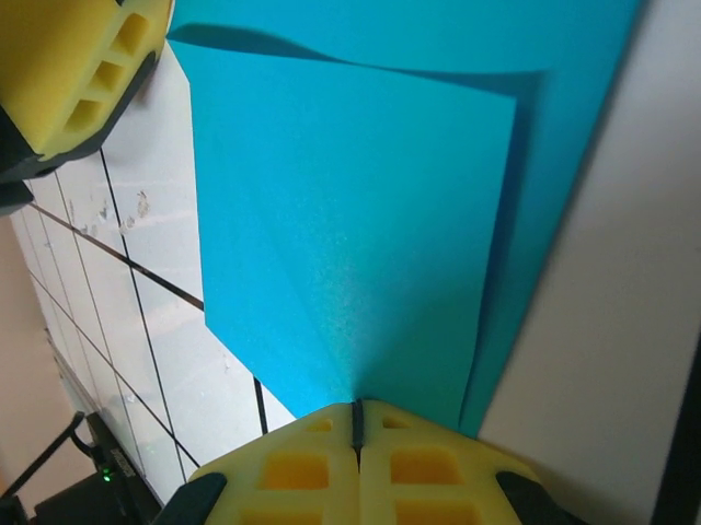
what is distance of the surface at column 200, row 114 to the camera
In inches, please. 4.0 inches.
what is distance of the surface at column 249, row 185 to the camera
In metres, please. 0.096 metres.
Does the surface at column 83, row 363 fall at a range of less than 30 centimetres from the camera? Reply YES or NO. NO.
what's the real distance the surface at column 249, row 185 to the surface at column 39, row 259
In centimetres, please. 41.5 centimetres.
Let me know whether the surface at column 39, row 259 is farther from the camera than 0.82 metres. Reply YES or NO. NO.
